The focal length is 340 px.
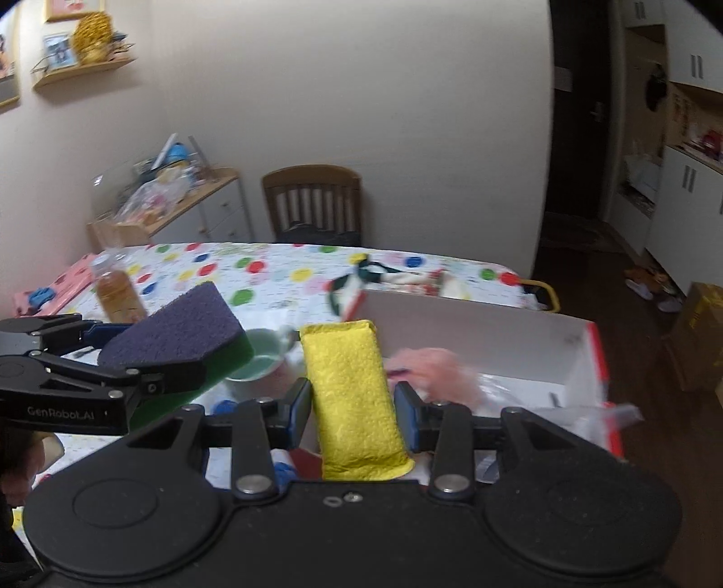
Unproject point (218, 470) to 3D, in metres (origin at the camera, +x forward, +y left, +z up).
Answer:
(0.310, 0.147, -0.173)

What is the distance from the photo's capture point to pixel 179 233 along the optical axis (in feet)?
3.227

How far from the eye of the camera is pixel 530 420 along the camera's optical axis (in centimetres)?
8.7

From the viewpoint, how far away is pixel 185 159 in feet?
3.672

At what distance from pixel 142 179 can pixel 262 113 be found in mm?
525

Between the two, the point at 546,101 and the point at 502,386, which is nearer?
the point at 502,386

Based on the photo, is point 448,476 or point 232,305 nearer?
point 448,476

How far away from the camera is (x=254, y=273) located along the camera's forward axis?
633 mm

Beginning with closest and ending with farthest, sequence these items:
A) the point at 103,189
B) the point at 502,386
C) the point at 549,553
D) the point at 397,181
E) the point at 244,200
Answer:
the point at 549,553 → the point at 502,386 → the point at 103,189 → the point at 397,181 → the point at 244,200

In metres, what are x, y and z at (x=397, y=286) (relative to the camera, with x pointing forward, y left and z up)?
(0.534, -0.067, 0.036)

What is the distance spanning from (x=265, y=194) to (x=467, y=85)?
0.878m

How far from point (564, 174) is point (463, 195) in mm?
1791

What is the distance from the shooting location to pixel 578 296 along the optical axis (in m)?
1.587

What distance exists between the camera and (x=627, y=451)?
84.7cm

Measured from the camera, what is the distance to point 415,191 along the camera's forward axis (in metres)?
1.196

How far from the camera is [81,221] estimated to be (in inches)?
33.49

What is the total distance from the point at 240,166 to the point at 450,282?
1.133 metres

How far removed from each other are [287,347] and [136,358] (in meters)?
0.197

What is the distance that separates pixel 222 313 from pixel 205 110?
1.364 meters

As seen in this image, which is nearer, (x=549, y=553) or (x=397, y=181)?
(x=549, y=553)

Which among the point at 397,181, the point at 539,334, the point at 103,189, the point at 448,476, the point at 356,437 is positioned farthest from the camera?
the point at 397,181

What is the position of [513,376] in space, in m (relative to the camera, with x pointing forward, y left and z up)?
(0.374, -0.193, -0.083)

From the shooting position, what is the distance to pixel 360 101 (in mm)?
1029
